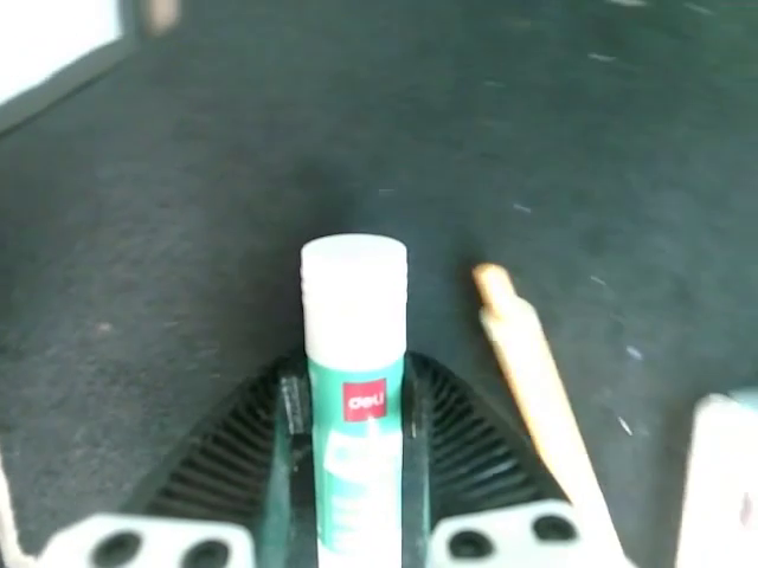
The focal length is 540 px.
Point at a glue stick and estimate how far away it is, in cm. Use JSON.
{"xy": [353, 275], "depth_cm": 10.7}
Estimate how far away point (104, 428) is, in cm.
13.7
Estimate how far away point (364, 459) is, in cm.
11.7
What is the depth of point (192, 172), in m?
0.12
